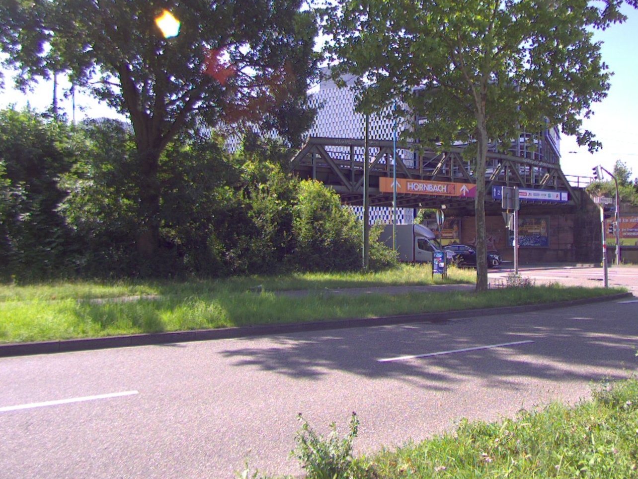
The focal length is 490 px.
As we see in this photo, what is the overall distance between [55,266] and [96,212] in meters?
3.73

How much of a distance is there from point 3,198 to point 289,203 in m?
12.2

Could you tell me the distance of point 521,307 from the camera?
39.1ft

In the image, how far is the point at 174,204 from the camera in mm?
22845

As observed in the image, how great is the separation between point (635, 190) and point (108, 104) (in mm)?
43061

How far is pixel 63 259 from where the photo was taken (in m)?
19.1

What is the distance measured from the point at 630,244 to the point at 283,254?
33769mm

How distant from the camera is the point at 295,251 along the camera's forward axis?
73.8 ft

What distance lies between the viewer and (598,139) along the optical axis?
50.9 ft

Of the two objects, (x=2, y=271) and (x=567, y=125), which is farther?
(x=2, y=271)

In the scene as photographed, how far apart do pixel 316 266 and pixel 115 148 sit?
9.43 metres

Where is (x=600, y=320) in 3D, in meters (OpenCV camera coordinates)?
(5.67, 1.57, 9.41)

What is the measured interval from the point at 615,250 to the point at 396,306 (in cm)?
3086

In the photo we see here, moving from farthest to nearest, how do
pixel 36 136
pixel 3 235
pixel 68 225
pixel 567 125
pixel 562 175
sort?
pixel 562 175
pixel 36 136
pixel 68 225
pixel 3 235
pixel 567 125

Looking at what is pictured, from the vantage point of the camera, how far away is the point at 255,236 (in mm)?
22317

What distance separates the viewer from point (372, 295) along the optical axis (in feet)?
43.4

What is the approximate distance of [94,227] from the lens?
18.0m

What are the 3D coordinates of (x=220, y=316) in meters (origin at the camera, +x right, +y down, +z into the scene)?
(-1.80, 1.36, 9.27)

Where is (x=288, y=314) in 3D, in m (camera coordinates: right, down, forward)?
(-0.57, 1.43, 9.82)

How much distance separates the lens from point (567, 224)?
141 ft

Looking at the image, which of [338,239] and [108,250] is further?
[338,239]

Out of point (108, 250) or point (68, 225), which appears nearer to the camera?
point (108, 250)

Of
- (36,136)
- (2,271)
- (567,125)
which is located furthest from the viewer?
(36,136)
